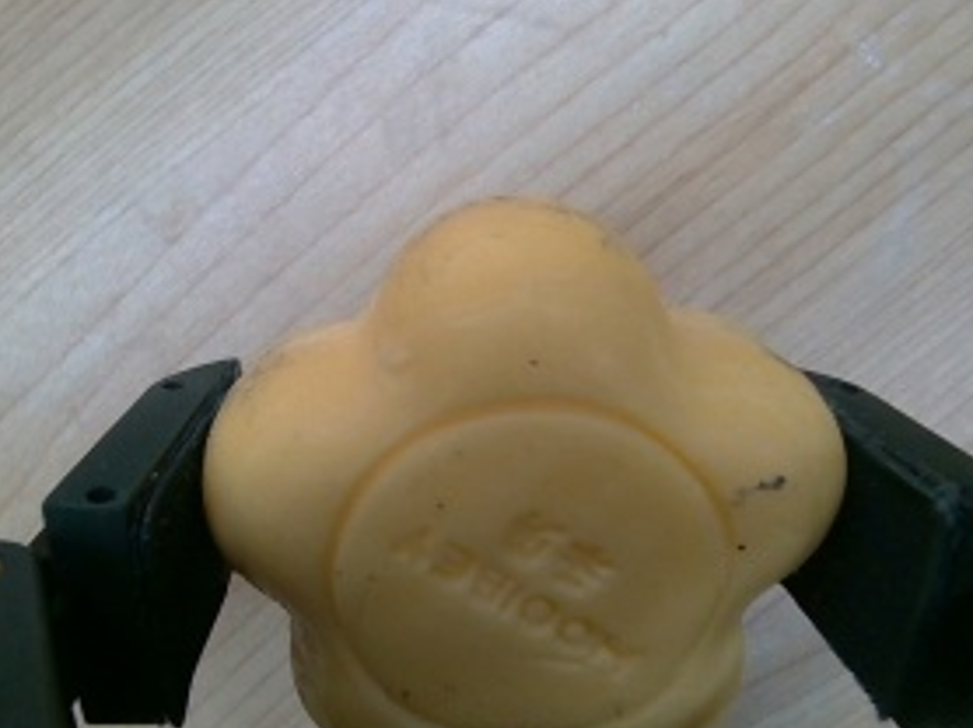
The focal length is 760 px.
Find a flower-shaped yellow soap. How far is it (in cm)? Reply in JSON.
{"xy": [526, 463], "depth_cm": 5.7}
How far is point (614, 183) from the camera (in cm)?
12.4
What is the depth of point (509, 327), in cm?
5.5
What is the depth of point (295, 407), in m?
0.062
